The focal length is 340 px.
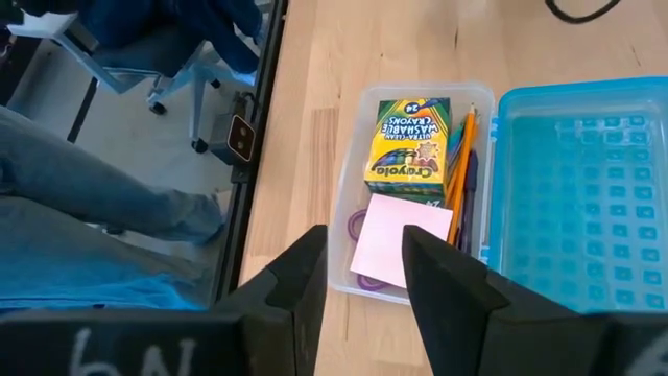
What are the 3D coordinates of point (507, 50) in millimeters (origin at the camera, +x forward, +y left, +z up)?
(371, -196, 152)

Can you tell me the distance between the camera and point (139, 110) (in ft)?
5.295

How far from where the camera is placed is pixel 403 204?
316 millimetres

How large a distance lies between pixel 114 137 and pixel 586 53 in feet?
5.895

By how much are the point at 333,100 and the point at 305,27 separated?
0.453ft

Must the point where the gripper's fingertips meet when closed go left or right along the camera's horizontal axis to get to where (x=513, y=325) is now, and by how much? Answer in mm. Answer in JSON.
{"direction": "right", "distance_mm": 19}

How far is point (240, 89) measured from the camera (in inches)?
58.93

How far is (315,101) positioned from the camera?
1.364ft

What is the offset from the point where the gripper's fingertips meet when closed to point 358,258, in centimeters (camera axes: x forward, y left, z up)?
(20.2, -1.5, -4.7)

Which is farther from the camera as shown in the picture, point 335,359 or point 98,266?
point 98,266

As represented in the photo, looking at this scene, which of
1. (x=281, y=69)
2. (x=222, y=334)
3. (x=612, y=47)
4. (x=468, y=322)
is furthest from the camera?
(x=281, y=69)

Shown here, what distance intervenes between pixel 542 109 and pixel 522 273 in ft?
0.524

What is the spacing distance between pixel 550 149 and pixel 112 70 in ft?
4.352

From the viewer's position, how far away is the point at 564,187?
11.56 inches

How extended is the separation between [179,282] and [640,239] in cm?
98.2

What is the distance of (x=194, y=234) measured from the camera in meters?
1.128

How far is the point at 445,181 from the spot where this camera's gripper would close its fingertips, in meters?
0.219

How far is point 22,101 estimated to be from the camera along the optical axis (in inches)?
70.37

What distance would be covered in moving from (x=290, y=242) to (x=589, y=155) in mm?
292

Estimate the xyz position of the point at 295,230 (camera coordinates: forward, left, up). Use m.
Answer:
(0.361, 0.038, -0.046)

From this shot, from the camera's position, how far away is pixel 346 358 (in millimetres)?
300

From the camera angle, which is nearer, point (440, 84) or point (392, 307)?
point (392, 307)

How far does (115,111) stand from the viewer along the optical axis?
166.3 cm

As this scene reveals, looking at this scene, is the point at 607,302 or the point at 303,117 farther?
the point at 303,117

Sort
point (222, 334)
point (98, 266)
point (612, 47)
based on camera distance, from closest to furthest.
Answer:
point (222, 334) → point (612, 47) → point (98, 266)

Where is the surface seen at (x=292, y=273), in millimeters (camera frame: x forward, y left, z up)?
(74, 8, -19)

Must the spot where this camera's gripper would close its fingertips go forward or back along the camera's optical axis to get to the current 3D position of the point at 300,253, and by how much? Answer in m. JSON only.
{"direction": "back", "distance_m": 0.024}
